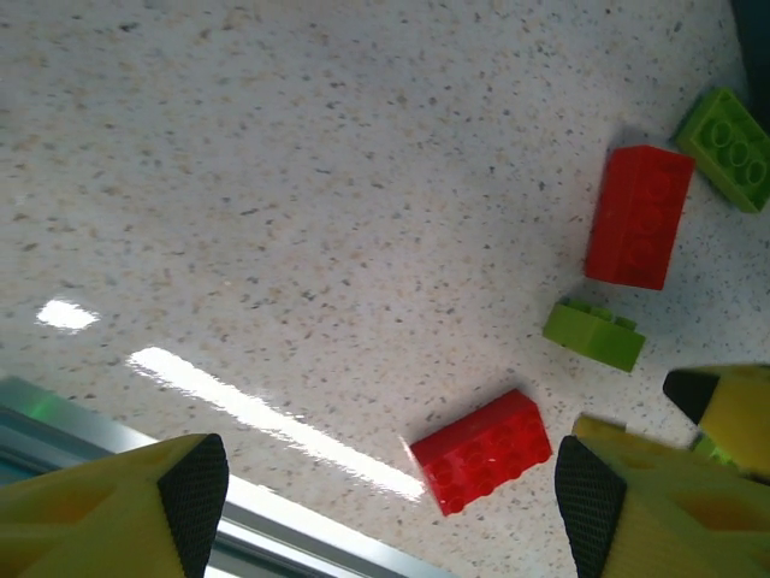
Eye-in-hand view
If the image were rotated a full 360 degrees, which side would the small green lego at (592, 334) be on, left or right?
right
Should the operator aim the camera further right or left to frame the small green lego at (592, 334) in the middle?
right
